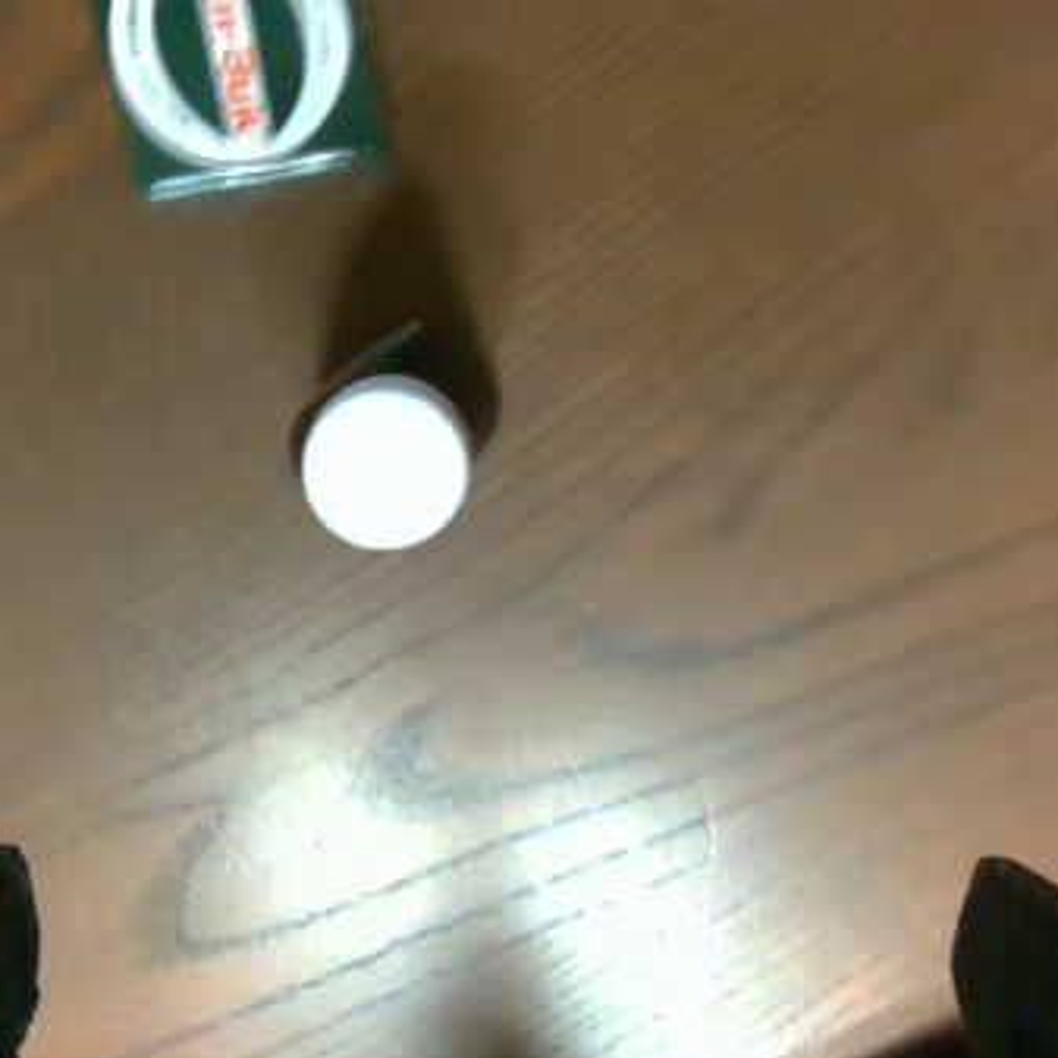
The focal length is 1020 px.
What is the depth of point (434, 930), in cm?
33.8
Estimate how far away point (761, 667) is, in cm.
31.8
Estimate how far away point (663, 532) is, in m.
0.305
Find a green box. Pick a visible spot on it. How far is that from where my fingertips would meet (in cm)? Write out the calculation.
Where the fingertips would meet: pixel (491, 935), depth ≈ 9.5 cm
Green box: pixel (240, 73), depth ≈ 24.0 cm
Forward = object depth − fingertip depth = 24.0 − 9.5 = 14.5 cm
Right of the fingertips ≈ -6.0 cm
Down from the fingertips ≈ -15.0 cm
Total distance = √(forward² + right² + down²) = √(14.5² + (-6.0)² + (-15.0)²) = 21.7 cm
